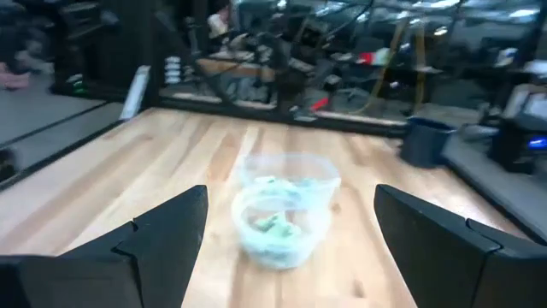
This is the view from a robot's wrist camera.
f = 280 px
Question: How far off is the point at (544, 156) from whoever took this picture? Use m. Answer in JSON.
Answer: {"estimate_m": 2.639}

Question: Tell me the distance from the viewpoint to the point at (244, 155). Use m. Answer in JSON.
Answer: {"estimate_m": 0.541}

Question: Where along the depth axis is the point at (485, 78), counting from the camera? Use m. Answer in JSON.
Answer: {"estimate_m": 3.635}

